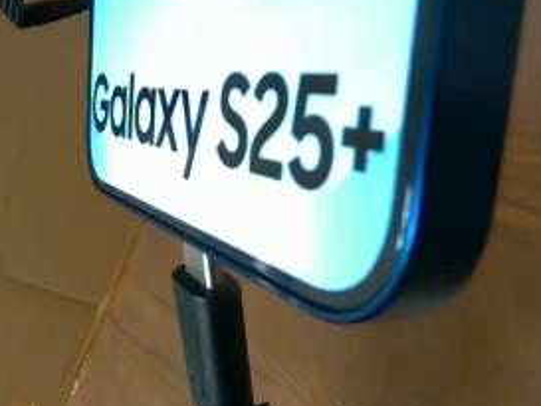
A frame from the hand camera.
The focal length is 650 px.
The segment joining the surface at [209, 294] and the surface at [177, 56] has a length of 1.2 in.
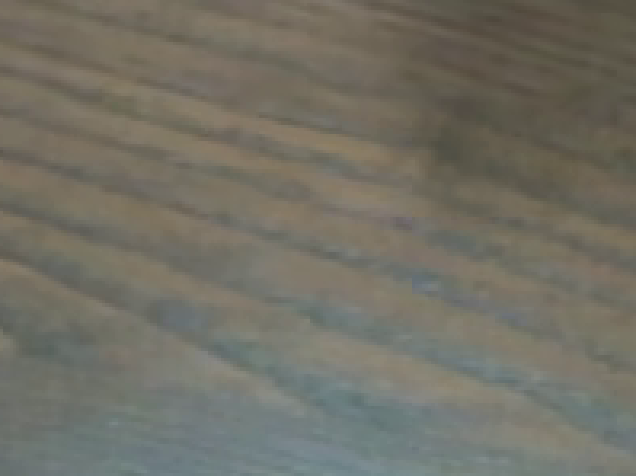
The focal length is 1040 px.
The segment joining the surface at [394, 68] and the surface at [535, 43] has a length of 1.4 in.
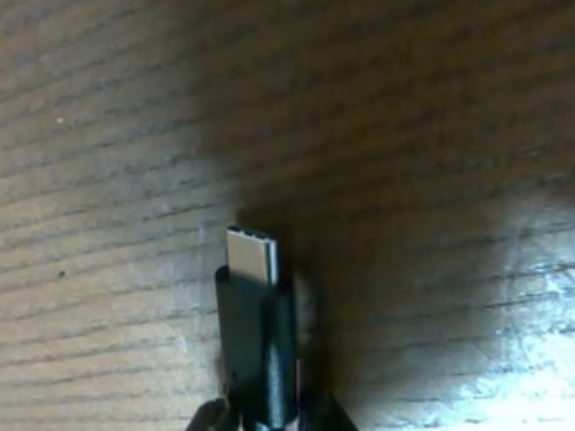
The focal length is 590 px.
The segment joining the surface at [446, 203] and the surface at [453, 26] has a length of 0.8 in.
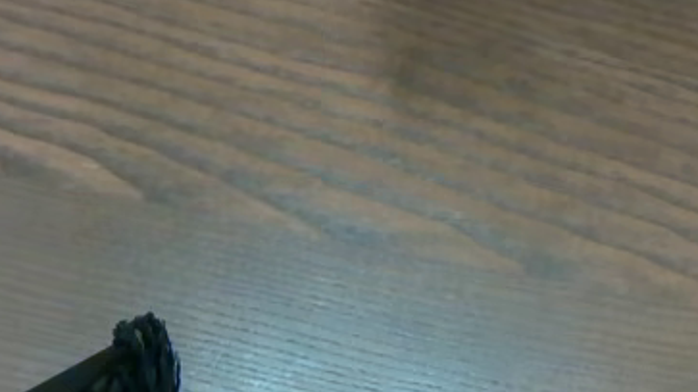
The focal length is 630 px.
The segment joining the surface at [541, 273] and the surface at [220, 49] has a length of 6.5 in.
